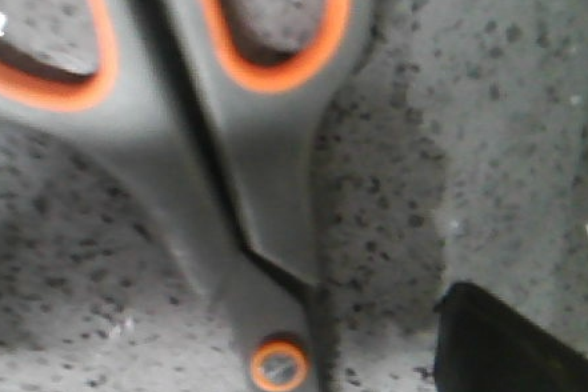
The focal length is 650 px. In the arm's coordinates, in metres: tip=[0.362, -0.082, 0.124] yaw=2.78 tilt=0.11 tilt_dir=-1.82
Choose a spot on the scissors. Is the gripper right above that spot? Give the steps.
Scissors: pixel (202, 128)
Where the gripper would land: (208, 313)
Error right in the image ≈ -0.001 m
Error up in the image ≈ 0.036 m
Image right, in the arm's axes = (cos(yaw), sin(yaw)) = (cos(2.78), sin(2.78)) = (-0.935, 0.354)
Image up, in the arm's axes = (-sin(yaw), cos(yaw)) = (-0.354, -0.935)
Move = error right × image right + error up × image up = -0.001 × (-0.935, 0.354) + 0.036 × (-0.354, -0.935) = (-0.012, -0.034) m
Target = tip + move = (0.362, -0.082) + (-0.012, -0.034) = (0.350, -0.116) m
Length of the move = √((-0.012)² + (-0.034)²) = 0.036 m
Lined up (within 0.02 m)? 0.036 ≥ 0.02, so no
